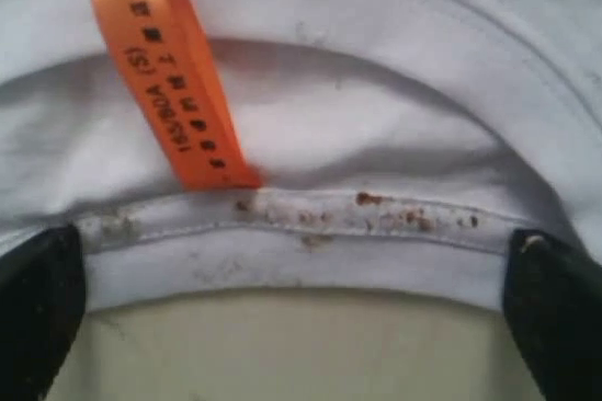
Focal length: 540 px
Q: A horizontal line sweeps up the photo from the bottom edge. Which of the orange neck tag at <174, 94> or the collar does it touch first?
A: The collar.
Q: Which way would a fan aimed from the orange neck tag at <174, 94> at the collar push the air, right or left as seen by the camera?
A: Right.
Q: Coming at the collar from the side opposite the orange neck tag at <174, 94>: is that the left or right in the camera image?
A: Right.
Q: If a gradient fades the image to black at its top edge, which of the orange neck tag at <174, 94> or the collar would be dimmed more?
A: The orange neck tag.
